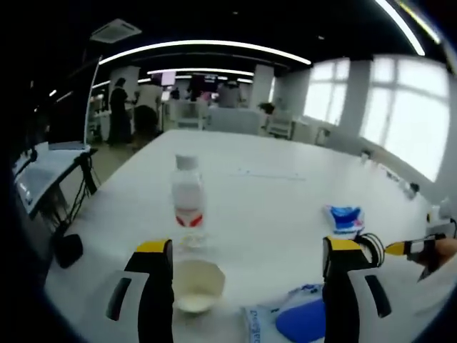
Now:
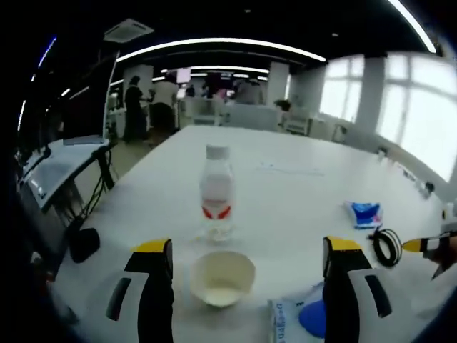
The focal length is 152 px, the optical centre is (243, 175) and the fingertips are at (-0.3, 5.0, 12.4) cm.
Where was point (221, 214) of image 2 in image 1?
[193, 222]
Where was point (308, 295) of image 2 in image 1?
[285, 301]
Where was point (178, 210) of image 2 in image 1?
[156, 217]
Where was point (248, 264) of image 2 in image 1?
[218, 272]
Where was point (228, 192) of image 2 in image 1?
[199, 201]
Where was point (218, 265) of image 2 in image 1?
[189, 273]
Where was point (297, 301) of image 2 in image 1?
[272, 307]
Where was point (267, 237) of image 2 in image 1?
[241, 244]
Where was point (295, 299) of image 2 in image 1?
[270, 306]
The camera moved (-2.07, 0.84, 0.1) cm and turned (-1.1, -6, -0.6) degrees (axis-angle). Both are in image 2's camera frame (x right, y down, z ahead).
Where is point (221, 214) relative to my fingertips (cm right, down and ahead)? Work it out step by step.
Same point in image 1: (193, 222)
Lens distortion: too large to triangulate
Estimated depth ≈ 22.1 cm
Right of the camera ≈ -3.3 cm
Down from the camera ≈ 5.8 cm
Offset = (right, down, depth) - fingertips = (-3.3, 5.8, 22.1) - (-0.3, 5.0, 12.4) = (-3.0, 0.8, 9.7) cm
Between the fingers? no
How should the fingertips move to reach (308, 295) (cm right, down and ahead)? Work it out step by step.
Same point in image 1: (285, 301)
Lens distortion: too large to triangulate
Estimated depth ≈ 16.5 cm
Right of the camera ≈ 10.2 cm
Down from the camera ≈ 18.6 cm
Offset = (right, down, depth) - fingertips = (10.2, 18.6, 16.5) - (-0.3, 5.0, 12.4) = (10.5, 13.6, 4.1) cm
Between the fingers? no
